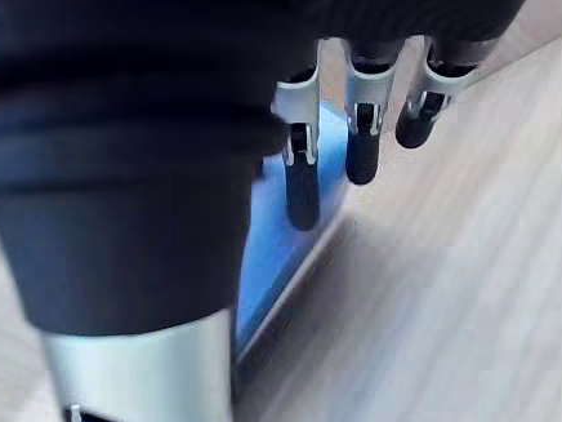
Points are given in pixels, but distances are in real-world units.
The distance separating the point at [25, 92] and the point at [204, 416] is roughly 2 inches.
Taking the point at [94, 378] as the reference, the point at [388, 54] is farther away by 2 inches.
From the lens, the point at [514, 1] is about 3 inches away.
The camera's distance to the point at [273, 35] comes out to 2 inches.
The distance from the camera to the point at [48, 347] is 3 inches.
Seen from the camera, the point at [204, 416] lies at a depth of 3 inches.
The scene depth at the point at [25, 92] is 2 inches.
